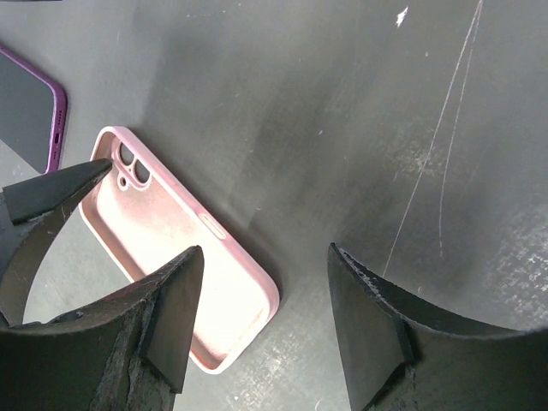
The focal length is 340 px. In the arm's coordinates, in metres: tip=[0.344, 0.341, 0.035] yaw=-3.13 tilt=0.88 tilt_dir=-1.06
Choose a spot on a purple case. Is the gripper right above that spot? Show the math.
Purple case: at (60, 96)
Where the gripper would land: (284, 245)
Error right in the picture ≈ -0.175 m
Error up in the picture ≈ 0.086 m
Picture right, in the arm's axes = (cos(yaw), sin(yaw)) = (cos(-3.13), sin(-3.13)) = (-1.000, -0.012)
Picture up, in the arm's axes = (-sin(yaw), cos(yaw)) = (0.012, -1.000)
Move = error right × picture right + error up × picture up = -0.175 × (-1.000, -0.012) + 0.086 × (0.012, -1.000) = (0.176, -0.084) m
New position = tip + move = (0.344, 0.341) + (0.176, -0.084) = (0.520, 0.257) m
Distance to move = √(0.176² + (-0.084)²) = 0.195 m
Lined up (within 0.02 m)? 0.195 ≥ 0.02, so no
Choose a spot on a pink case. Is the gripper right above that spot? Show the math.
Pink case: at (147, 222)
Where the gripper would land: (284, 245)
Error right in the picture ≈ -0.095 m
Error up in the picture ≈ 0.003 m
Picture right, in the arm's axes = (cos(yaw), sin(yaw)) = (cos(-3.13), sin(-3.13)) = (-1.000, -0.012)
Picture up, in the arm's axes = (-sin(yaw), cos(yaw)) = (0.012, -1.000)
Move = error right × picture right + error up × picture up = -0.095 × (-1.000, -0.012) + 0.003 × (0.012, -1.000) = (0.095, -0.002) m
New position = tip + move = (0.344, 0.341) + (0.095, -0.002) = (0.439, 0.339) m
Distance to move = √(0.095² + (-0.002)²) = 0.095 m
Lined up (within 0.02 m)? 0.095 ≥ 0.02, so no
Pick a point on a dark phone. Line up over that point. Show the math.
Dark phone: at (32, 100)
Where the gripper would land: (284, 245)
Error right in the picture ≈ -0.206 m
Error up in the picture ≈ 0.085 m
Picture right, in the arm's axes = (cos(yaw), sin(yaw)) = (cos(-3.13), sin(-3.13)) = (-1.000, -0.012)
Picture up, in the arm's axes = (-sin(yaw), cos(yaw)) = (0.012, -1.000)
Move = error right × picture right + error up × picture up = -0.206 × (-1.000, -0.012) + 0.085 × (0.012, -1.000) = (0.207, -0.083) m
New position = tip + move = (0.344, 0.341) + (0.207, -0.083) = (0.551, 0.258) m
Distance to move = √(0.207² + (-0.083)²) = 0.223 m
Already lined up (within 0.02 m)? 0.223 ≥ 0.02, so no
